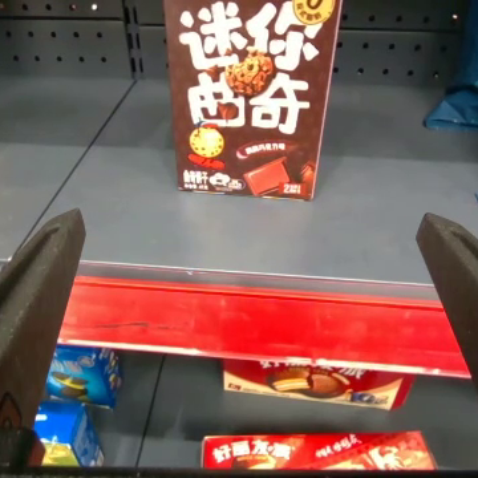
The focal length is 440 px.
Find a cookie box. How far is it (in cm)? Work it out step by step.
Pixel: (250, 92)
Endpoints: (173, 99), (327, 99)
Apparent size = 327 - 173 = 154 px
Actual size ≈ 9.0 cm
Distance from the camera = focal length × actual size / apparent size = 440 × 9.0 / 154 = 25.7 cm
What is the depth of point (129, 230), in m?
0.272
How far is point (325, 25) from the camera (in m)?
0.227
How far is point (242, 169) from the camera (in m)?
0.288
